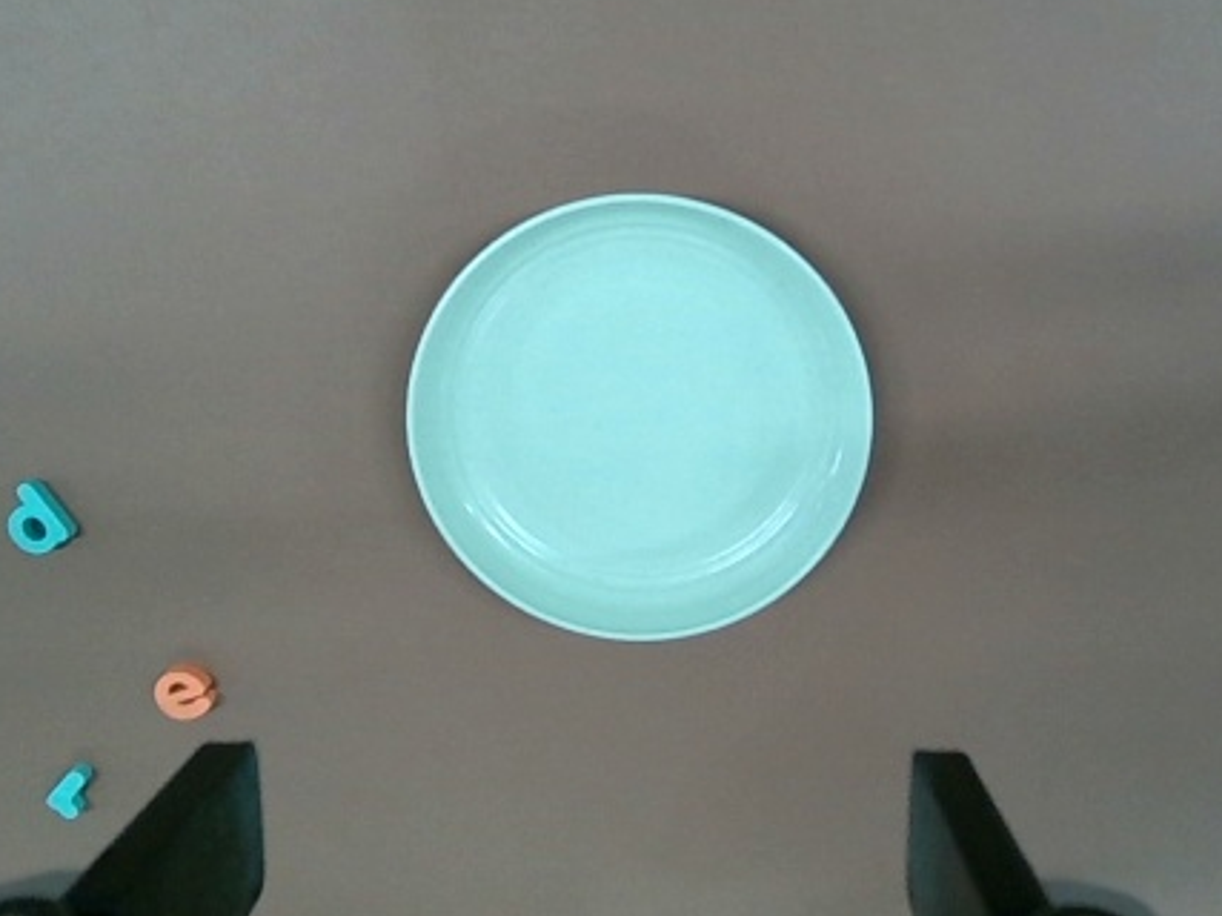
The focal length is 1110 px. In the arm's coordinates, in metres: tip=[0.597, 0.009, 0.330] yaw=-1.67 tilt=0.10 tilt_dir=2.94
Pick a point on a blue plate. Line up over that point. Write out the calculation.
Blue plate: pixel (639, 396)
Where the gripper would land: (643, 345)
Error right in the image ≈ -0.002 m
Error up in the image ≈ -0.023 m
Image right, in the arm's axes = (cos(yaw), sin(yaw)) = (cos(-1.67), sin(-1.67)) = (-0.099, -0.995)
Image up, in the arm's axes = (-sin(yaw), cos(yaw)) = (0.995, -0.099)
Move = error right × image right + error up × image up = -0.002 × (-0.099, -0.995) + (-0.023) × (0.995, -0.099) = (-0.023, 0.004) m
New position = tip + move = (0.597, 0.009) + (-0.023, 0.004) = (0.574, 0.013) m
Length of the move = √((-0.023)² + 0.004²) = 0.023 m
Already lined up (within 0.02 m)? 0.023 ≥ 0.02, so no
